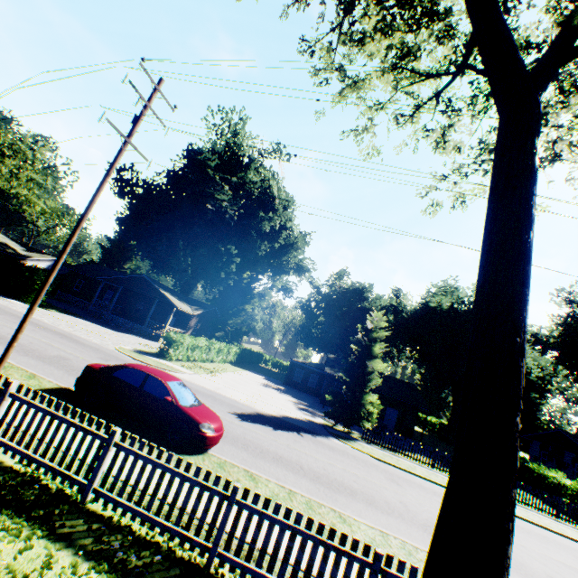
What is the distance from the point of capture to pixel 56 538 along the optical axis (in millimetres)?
4289

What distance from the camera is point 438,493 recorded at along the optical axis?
14062mm

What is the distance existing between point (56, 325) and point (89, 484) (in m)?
20.0

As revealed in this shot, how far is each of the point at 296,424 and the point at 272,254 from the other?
123ft

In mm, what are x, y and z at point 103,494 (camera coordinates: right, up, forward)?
(-3329, -3685, 5184)

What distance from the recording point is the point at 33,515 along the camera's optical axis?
4.50 metres

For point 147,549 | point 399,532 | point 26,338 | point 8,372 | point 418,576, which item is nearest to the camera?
point 147,549

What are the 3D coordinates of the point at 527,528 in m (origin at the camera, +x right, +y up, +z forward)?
(11.35, -11.39, 13.73)

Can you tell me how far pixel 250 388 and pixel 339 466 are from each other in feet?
43.4

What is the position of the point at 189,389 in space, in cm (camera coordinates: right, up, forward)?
(-352, -355, 1019)

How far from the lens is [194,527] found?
18.0 feet

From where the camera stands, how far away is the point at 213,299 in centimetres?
4819

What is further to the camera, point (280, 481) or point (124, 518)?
point (280, 481)

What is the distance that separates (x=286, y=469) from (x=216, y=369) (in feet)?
64.1

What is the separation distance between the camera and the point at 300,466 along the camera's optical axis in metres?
10.9

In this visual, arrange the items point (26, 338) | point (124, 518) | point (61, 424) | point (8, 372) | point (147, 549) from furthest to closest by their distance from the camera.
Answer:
point (26, 338) → point (8, 372) → point (61, 424) → point (124, 518) → point (147, 549)

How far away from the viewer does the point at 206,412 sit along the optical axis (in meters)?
9.42

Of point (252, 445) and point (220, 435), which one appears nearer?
point (220, 435)

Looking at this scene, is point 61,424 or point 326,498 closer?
point 61,424

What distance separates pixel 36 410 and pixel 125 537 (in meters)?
3.03

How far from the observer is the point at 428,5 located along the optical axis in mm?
9773

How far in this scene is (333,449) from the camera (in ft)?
49.1

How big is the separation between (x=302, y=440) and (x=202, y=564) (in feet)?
33.9
